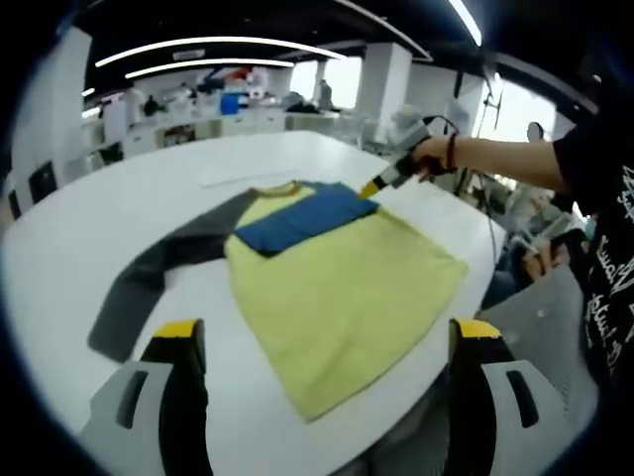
<question>Estimate how far the grey sleeve @ x=148, y=278 lies from the blue sleeve @ x=302, y=217 in the physical scene. Use centimeters. Return JSON.</question>
<answer>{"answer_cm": 29.6}</answer>
<question>Tell me the distance between the thin white strip @ x=238, y=179 and pixel x=233, y=244. Use centimeters. Return JSON.</question>
<answer>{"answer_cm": 25.9}</answer>
<question>Which is farther from the spot the photo was taken from, pixel x=348, y=118 or the blue sleeve @ x=302, y=217? Return JSON.</question>
<answer>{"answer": "pixel x=348, y=118"}</answer>
<question>Is the grey sleeve @ x=148, y=278 more remote from the camera than the thin white strip @ x=238, y=179? Return JSON.</question>
<answer>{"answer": false}</answer>
<question>Which is farther out, pixel x=246, y=365 or pixel x=368, y=59? Return JSON.</question>
<answer>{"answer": "pixel x=368, y=59"}</answer>
<question>need distance pixel x=362, y=306 to pixel x=348, y=118
Use centimeters. Return JSON.</question>
<answer>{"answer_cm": 267.3}</answer>
<question>How far into the scene is pixel x=362, y=306, counting from the camera? Use centimeters. Return JSON.</question>
<answer>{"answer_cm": 25.1}</answer>
